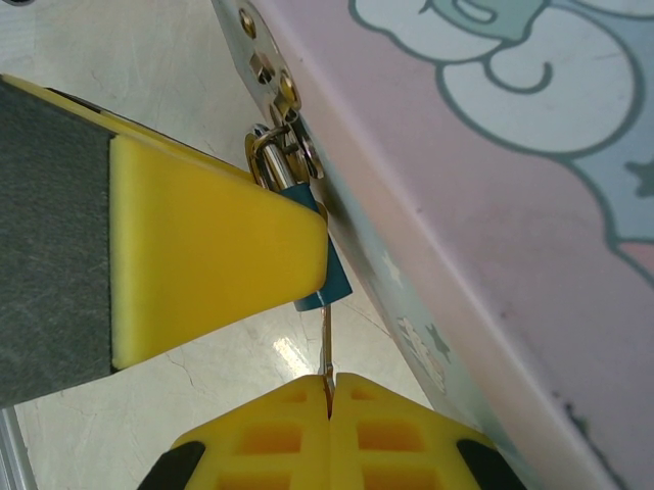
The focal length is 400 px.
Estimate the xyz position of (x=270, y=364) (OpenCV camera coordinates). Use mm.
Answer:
(-25, 56, 190)

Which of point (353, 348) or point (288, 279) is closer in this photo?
point (288, 279)

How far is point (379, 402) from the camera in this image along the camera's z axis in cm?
7.6

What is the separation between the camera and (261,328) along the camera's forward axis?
0.196m

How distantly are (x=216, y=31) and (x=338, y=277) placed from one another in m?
0.224

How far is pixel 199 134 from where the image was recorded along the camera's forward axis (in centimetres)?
23.7

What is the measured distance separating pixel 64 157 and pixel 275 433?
0.056m

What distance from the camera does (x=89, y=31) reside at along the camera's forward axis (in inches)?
12.54

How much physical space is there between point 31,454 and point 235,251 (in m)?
0.312

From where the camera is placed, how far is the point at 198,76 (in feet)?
0.805

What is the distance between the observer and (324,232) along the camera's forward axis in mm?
77

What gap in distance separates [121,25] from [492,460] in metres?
0.356

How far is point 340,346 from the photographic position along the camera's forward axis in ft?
0.570

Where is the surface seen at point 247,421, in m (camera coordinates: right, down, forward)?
(-0.013, 0.031, 0.071)

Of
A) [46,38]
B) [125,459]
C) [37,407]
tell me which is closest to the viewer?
[125,459]

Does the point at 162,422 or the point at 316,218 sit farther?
the point at 162,422

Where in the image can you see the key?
(326, 342)

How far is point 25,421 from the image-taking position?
0.925 ft
